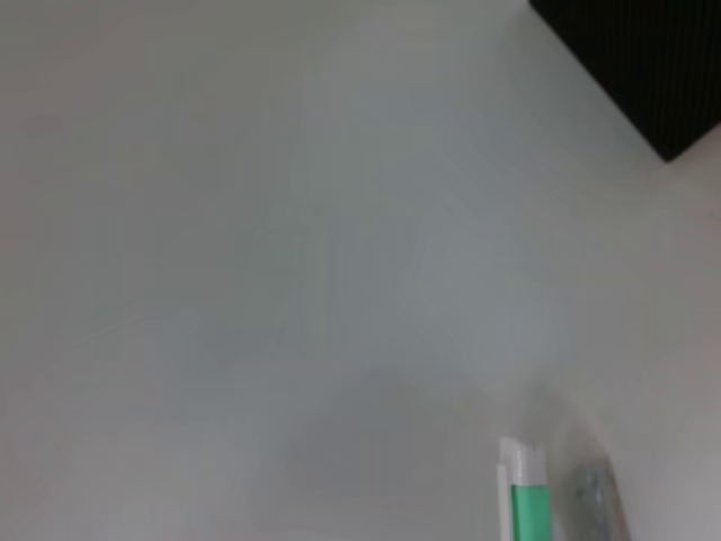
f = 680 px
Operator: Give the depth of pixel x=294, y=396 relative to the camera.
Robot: 20.1 centimeters
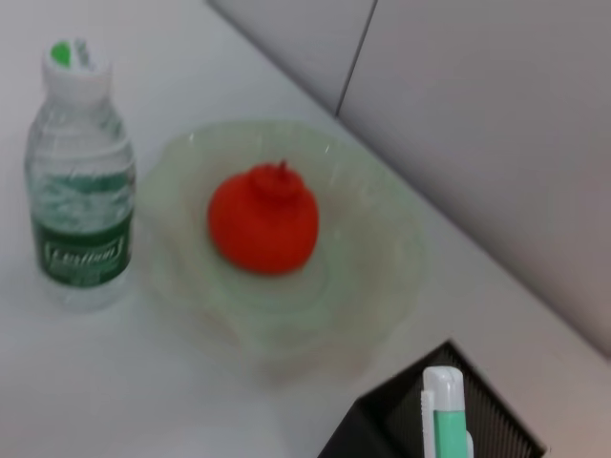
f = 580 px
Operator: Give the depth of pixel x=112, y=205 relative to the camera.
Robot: 34.1 centimeters
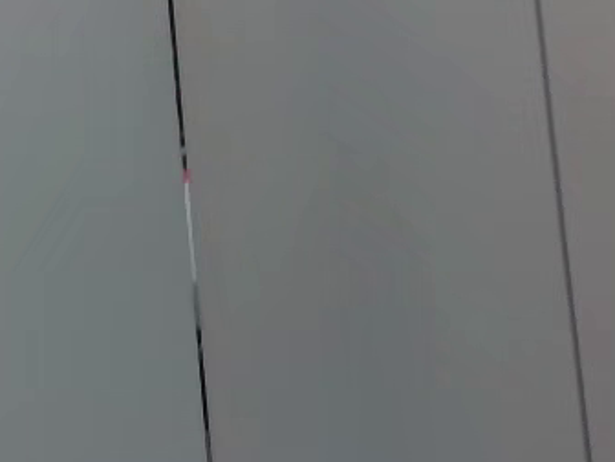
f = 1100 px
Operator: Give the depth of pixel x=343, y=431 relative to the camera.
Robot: 83.2 centimeters
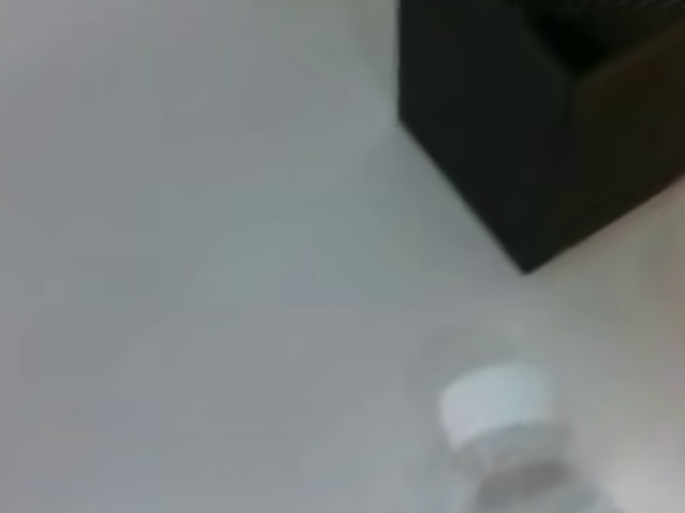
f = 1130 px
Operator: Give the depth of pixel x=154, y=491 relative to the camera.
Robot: 31.9 centimeters
